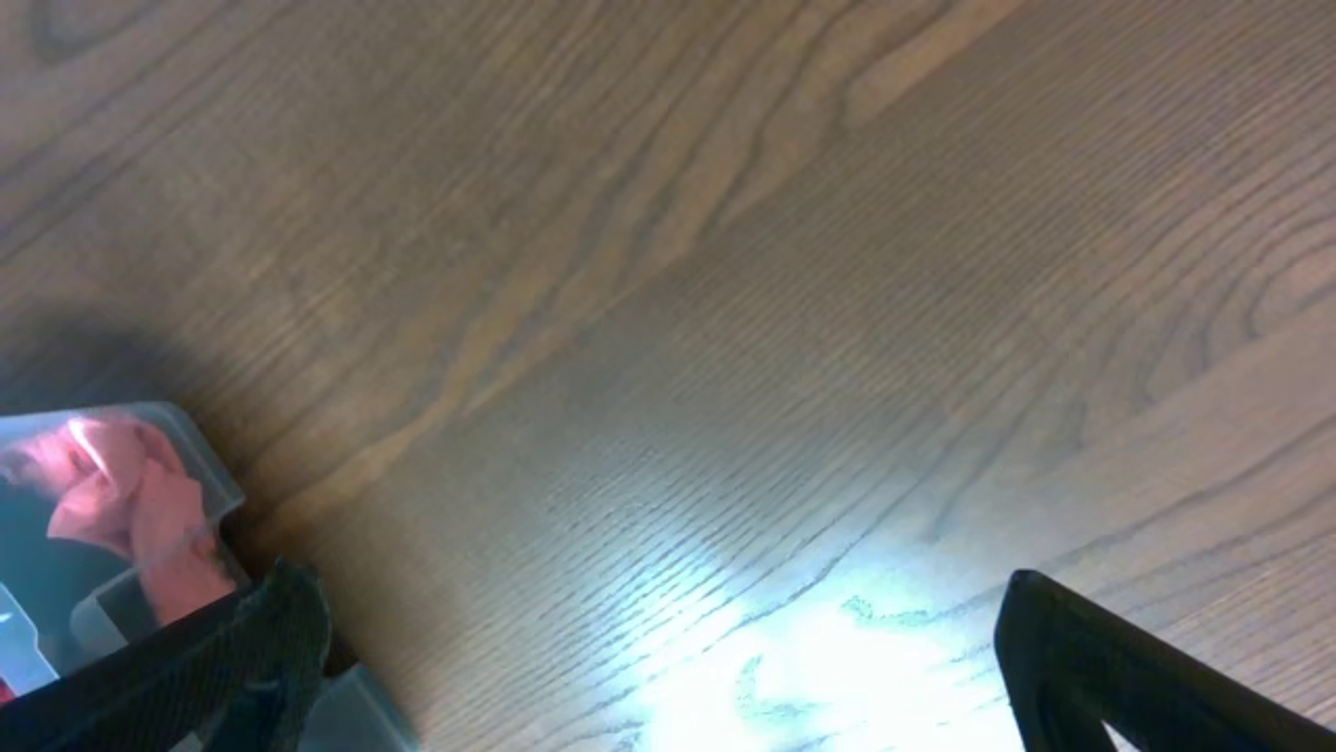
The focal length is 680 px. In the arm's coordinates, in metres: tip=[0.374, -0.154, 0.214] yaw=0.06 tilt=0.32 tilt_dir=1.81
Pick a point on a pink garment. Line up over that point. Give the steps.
Pink garment: pixel (105, 462)
Where the gripper would land: (694, 394)
Error right in the picture ≈ -0.251 m
Error up in the picture ≈ -0.025 m
Picture right, in the arm's axes = (cos(yaw), sin(yaw)) = (cos(0.06), sin(0.06)) = (0.998, 0.060)
Picture up, in the arm's axes = (-sin(yaw), cos(yaw)) = (-0.060, 0.998)
Move = error right × picture right + error up × picture up = -0.251 × (0.998, 0.060) + (-0.025) × (-0.060, 0.998) = (-0.249, -0.040) m
Target = tip + move = (0.374, -0.154) + (-0.249, -0.040) = (0.125, -0.194) m
Distance to move = √((-0.249)² + (-0.040)²) = 0.252 m
Lined up before the move (within 0.02 m)? 0.252 ≥ 0.02, so no
